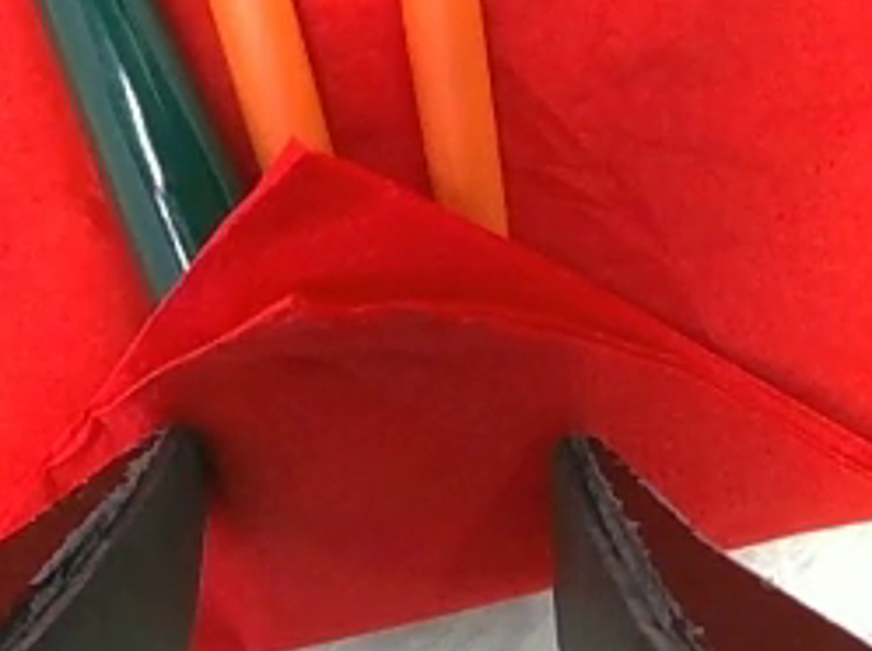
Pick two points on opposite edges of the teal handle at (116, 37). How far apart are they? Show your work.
Real size ≈ 1.0 cm
Endpoints: (64, 58), (159, 21)
Size in pixels = √((159 - 64)² + (58 - 21)²) = 102 px
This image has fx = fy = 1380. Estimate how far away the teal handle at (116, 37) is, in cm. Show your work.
Distance from the camera = focal length · real size / size in pixels = 1380 · 1.0 / 102 = 13.5 cm
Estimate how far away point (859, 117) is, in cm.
15.7
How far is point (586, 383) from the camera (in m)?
0.144
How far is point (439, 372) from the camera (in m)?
0.142
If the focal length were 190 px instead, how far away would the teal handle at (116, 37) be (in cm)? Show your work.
Distance from the camera = focal length · real size / size in pixels = 190 · 1.0 / 102 = 1.9 cm
